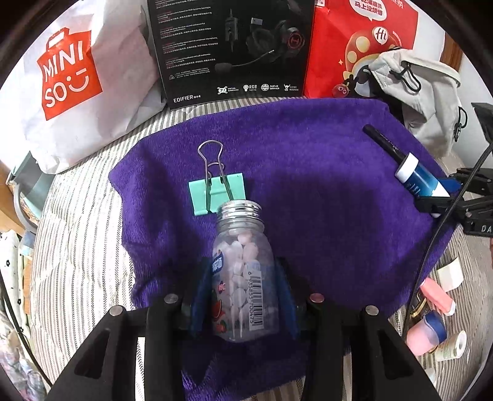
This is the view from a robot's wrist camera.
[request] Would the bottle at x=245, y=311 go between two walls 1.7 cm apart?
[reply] no
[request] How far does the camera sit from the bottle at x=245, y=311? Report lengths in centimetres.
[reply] 8.1
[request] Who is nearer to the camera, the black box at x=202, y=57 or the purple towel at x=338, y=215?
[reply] purple towel
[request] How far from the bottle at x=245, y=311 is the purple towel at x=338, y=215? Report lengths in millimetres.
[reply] 110
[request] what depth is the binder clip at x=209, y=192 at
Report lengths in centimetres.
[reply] 13.7
